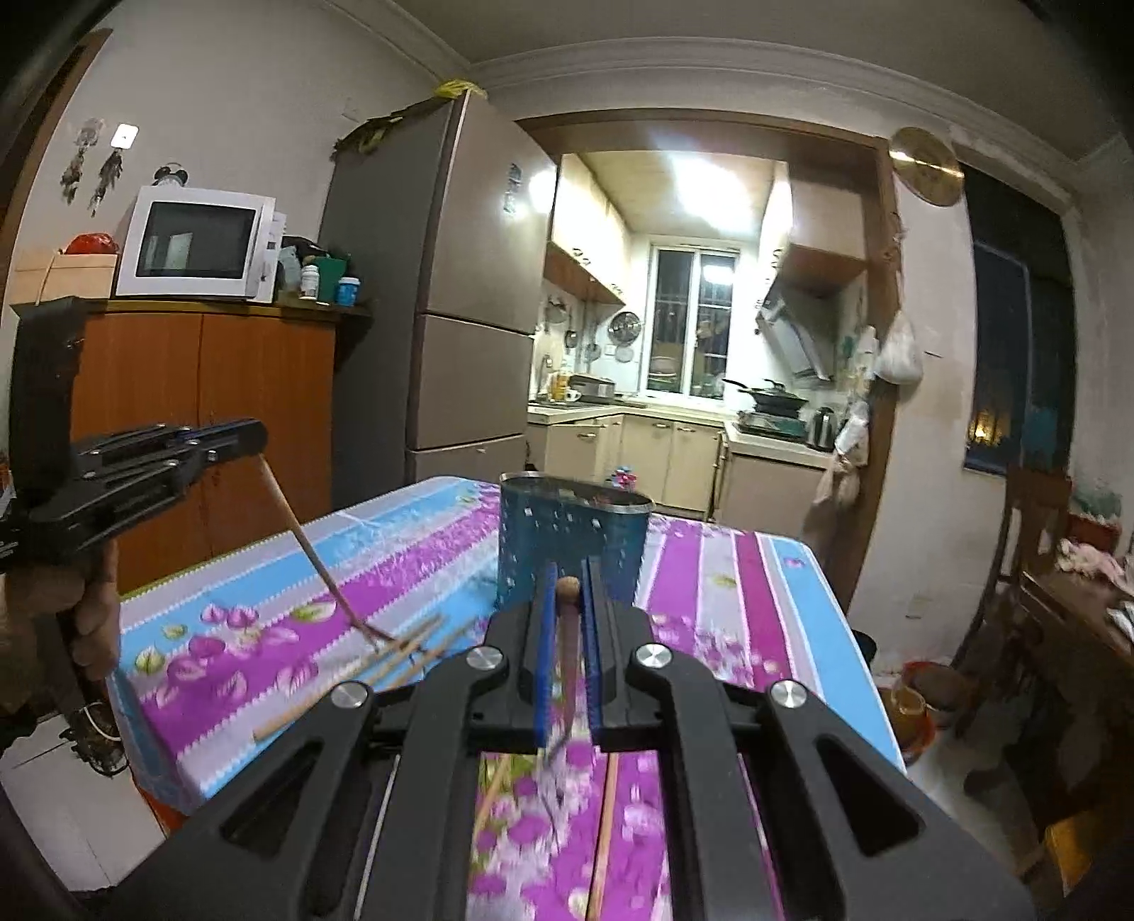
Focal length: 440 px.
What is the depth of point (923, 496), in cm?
118.7
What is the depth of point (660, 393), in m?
3.690
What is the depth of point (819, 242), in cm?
140.8
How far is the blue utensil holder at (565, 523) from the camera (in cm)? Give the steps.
True span ≈ 14.2 cm
Edge pixels: (498, 540), (644, 544)
Apparent span = √((644 - 498)² + (544 - 540)²) = 146 px
Distance from the camera = focal length · true span / apparent span = 440 · 14.2 / 146 = 42.8 cm
